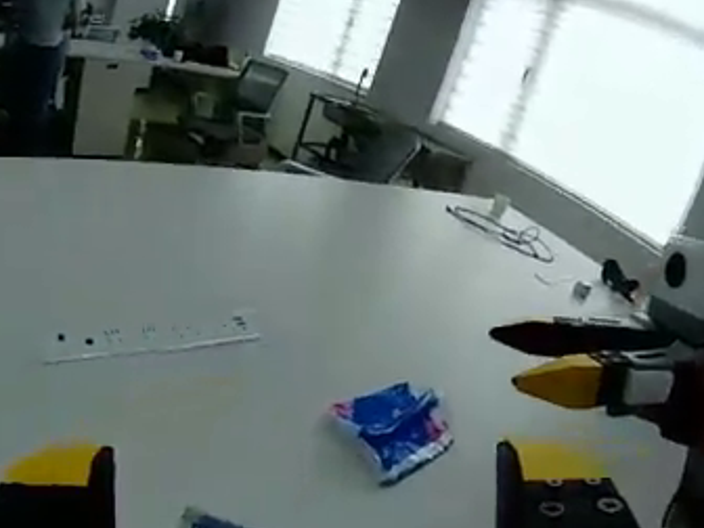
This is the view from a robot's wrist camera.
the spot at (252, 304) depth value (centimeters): 60.6
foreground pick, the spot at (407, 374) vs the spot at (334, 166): spot at (407, 374)
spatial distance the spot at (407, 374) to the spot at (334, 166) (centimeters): 249.0
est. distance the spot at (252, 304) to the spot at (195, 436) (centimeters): 25.2
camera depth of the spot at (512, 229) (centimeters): 158.9
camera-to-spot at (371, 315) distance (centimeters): 69.7
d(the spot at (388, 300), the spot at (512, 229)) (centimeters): 100.9
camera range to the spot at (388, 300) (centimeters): 76.0
